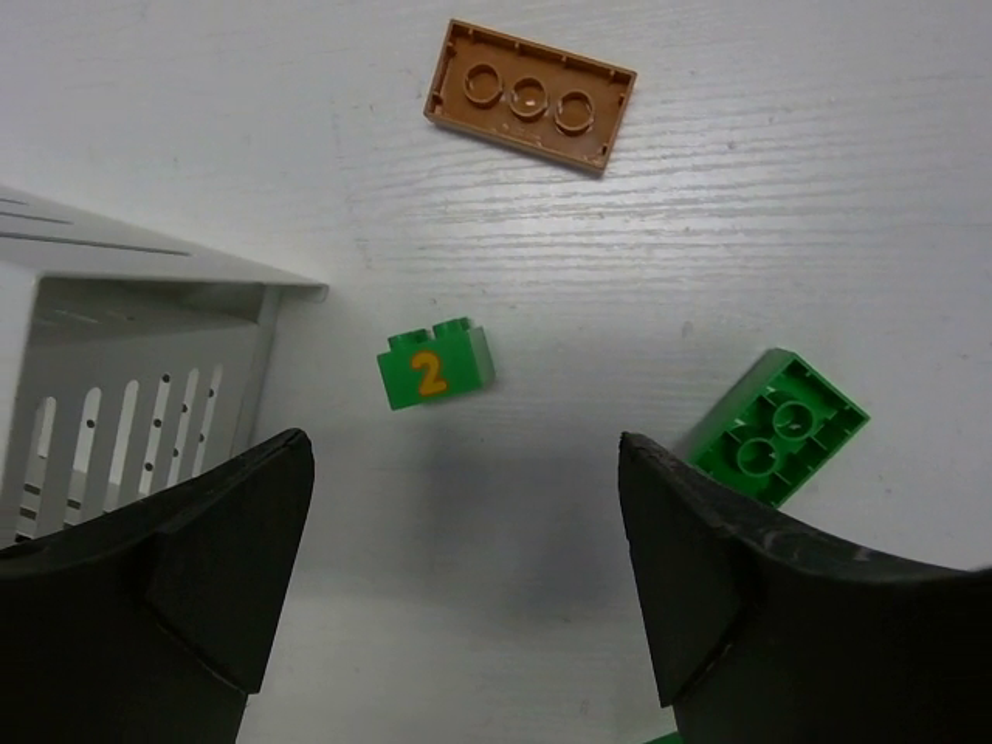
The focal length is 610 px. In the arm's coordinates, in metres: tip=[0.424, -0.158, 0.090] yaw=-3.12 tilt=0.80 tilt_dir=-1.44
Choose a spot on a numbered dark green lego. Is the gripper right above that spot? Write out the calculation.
Numbered dark green lego: pixel (425, 368)
Where the gripper would land: (495, 403)
Gap right in the picture: about -0.020 m
Gap up in the picture: about 0.015 m
Picture right, in the arm's axes = (cos(yaw), sin(yaw)) = (cos(-3.12), sin(-3.12)) = (-1.000, -0.022)
Picture up, in the arm's axes = (-sin(yaw), cos(yaw)) = (0.022, -1.000)
Move = gap right * picture right + gap up * picture up = -0.020 * (-1.000, -0.022) + 0.015 * (0.022, -1.000) = (0.020, -0.015) m
New position = tip + move = (0.424, -0.158) + (0.020, -0.015) = (0.444, -0.173) m
Distance to move = sqrt(0.020^2 + (-0.015)^2) = 0.025 m
Lined up (within 0.02 m)? 0.025 >= 0.02, so no
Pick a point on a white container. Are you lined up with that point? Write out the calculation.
White container: pixel (135, 332)
Where the gripper would land: (495, 403)
Gap right in the picture: about -0.083 m
Gap up in the picture: about 0.028 m
Picture right, in the arm's axes = (cos(yaw), sin(yaw)) = (cos(-3.12), sin(-3.12)) = (-1.000, -0.022)
Picture up, in the arm's axes = (-sin(yaw), cos(yaw)) = (0.022, -1.000)
Move = gap right * picture right + gap up * picture up = -0.083 * (-1.000, -0.022) + 0.028 * (0.022, -1.000) = (0.084, -0.026) m
New position = tip + move = (0.424, -0.158) + (0.084, -0.026) = (0.508, -0.184) m
Distance to move = sqrt(0.084^2 + (-0.026)^2) = 0.088 m
Lined up (within 0.02 m)? 0.088 >= 0.02, so no
